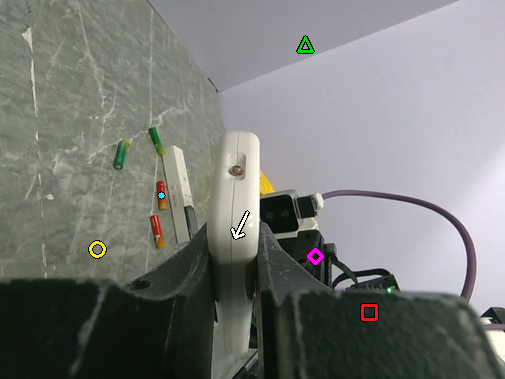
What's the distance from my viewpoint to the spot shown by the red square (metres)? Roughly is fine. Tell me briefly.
Depth: 0.03 m.

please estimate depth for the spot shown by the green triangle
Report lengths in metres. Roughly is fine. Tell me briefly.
I'd estimate 0.86 m.

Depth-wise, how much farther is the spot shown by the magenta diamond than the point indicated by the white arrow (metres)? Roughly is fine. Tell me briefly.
0.18 m farther.

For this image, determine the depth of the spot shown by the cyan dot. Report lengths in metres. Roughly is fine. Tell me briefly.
0.44 m or so.

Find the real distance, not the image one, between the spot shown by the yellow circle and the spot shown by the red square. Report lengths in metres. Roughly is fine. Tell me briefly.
Around 0.32 m, point to point.

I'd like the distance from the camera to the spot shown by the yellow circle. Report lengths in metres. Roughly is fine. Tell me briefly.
Roughly 0.30 m.

